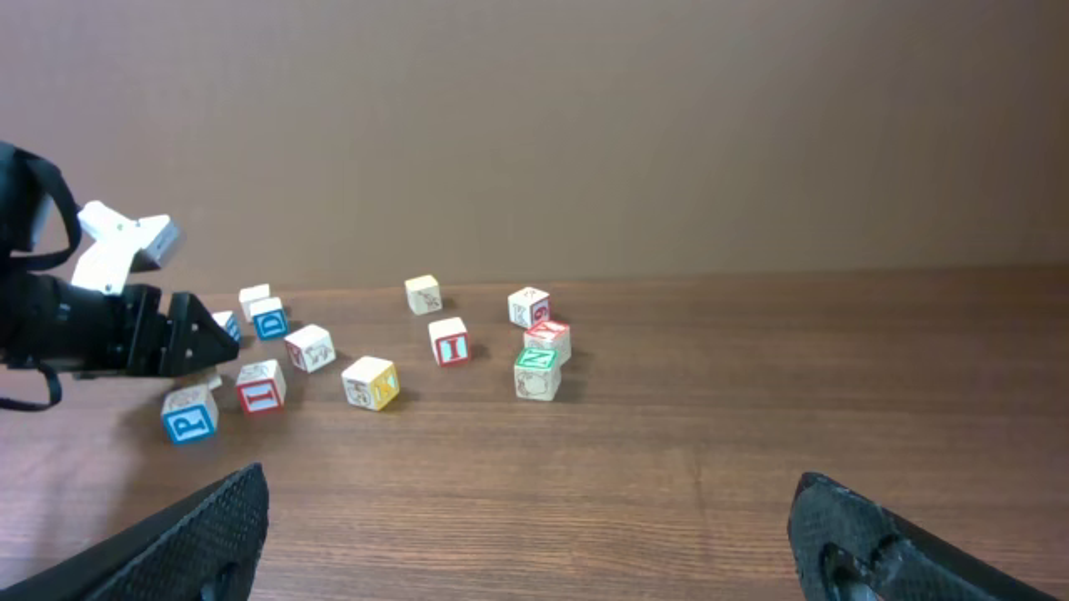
Prompt: Taking min over x of the image's centre point and the bird cube at [369, 376], which would be picked, the object or the centre?
Response: the object

Prompt: Suppose someone pokes the bird cube at [369, 376] so it slides left in the picture; does it go toward the centre or away from the centre of the frame?
Response: away from the centre

Prompt: Counting objects from the left edge of the photo, would the red-faced cube at [446, 331] be counted before the cat cube at [261, 383]?
Response: no

Prompt: If the red-faced cube at [446, 331] were pushed toward the left edge of the photo, would it get horizontally farther from the cat cube at [261, 383]?
Response: no

